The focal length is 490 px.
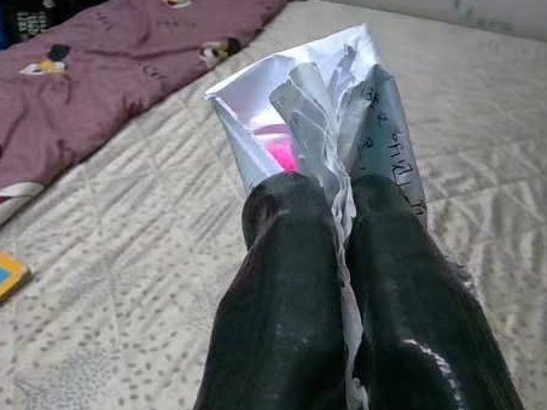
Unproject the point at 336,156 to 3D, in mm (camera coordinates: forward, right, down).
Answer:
(102, 13, -10)

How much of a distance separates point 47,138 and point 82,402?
431 millimetres

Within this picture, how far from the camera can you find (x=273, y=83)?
0.387 ft

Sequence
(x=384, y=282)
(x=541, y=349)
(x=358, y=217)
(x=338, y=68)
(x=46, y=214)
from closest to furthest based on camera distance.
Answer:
(x=384, y=282), (x=358, y=217), (x=338, y=68), (x=541, y=349), (x=46, y=214)

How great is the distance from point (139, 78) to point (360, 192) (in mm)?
893

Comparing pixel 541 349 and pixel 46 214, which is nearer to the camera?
pixel 541 349

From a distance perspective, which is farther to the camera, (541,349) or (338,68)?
(541,349)

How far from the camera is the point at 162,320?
545 millimetres

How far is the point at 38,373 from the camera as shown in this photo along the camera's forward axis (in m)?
0.498

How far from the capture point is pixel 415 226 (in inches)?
3.14

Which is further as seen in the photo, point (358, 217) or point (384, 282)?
point (358, 217)

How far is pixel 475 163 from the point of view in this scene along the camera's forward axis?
78.9cm

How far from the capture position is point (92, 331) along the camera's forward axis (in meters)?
0.536

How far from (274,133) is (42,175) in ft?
2.204

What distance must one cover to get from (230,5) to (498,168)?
784mm

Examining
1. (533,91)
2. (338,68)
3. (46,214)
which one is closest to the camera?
(338,68)

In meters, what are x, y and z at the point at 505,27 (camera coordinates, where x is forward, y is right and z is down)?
(1.263, 0.619, -0.475)

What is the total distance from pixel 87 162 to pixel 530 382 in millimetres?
654

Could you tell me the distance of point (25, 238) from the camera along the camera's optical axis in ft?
2.102

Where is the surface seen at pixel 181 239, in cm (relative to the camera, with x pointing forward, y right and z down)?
(63.8, -11.7, 4.3)

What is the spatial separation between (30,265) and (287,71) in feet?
1.899

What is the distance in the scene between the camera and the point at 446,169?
77.4cm

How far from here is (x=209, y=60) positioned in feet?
3.349
